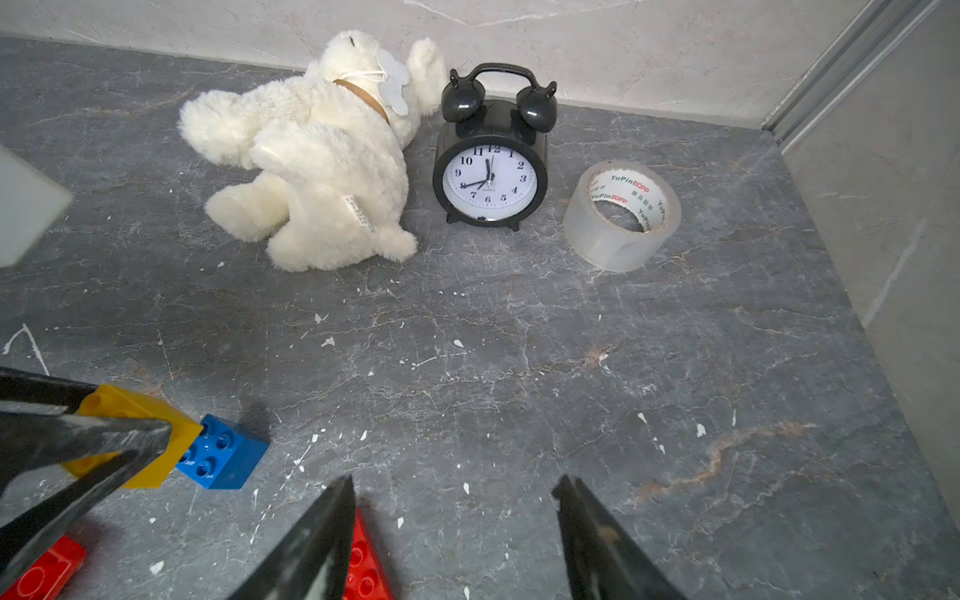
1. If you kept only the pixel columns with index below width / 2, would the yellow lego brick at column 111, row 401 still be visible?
Yes.
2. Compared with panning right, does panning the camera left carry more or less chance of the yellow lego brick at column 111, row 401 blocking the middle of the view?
More.
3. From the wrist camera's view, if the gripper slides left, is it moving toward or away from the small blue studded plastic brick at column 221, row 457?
Toward.
